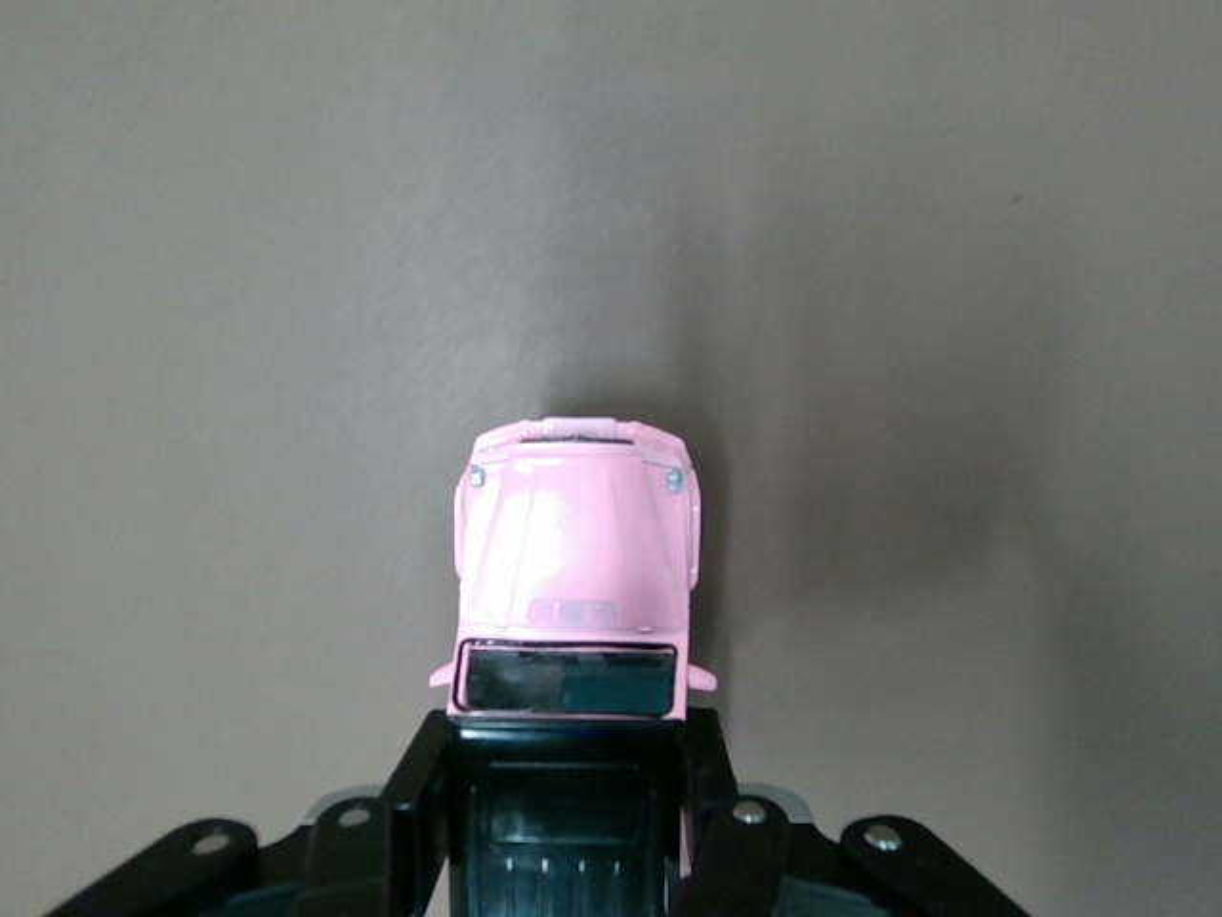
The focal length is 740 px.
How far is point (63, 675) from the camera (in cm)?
21.8
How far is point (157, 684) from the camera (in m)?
0.217
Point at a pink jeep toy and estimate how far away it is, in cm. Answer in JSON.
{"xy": [575, 507], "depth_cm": 14.5}
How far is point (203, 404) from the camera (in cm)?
20.6
